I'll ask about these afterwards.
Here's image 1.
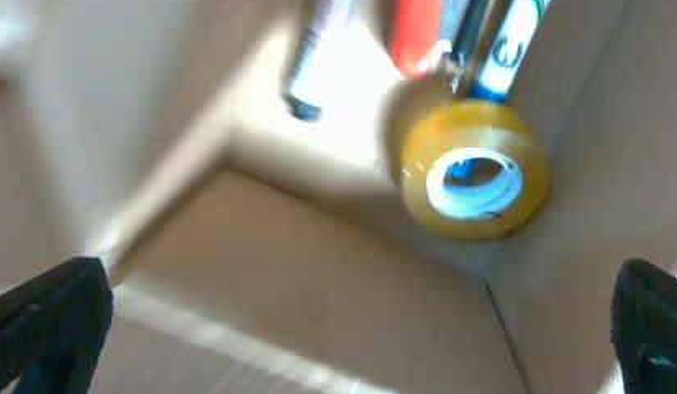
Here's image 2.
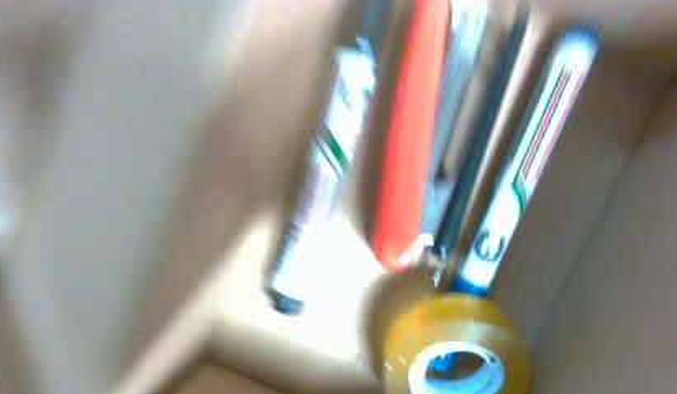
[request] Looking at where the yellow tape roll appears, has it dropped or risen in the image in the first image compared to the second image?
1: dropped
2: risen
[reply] 2: risen
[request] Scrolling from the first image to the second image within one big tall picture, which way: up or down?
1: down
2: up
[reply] 2: up
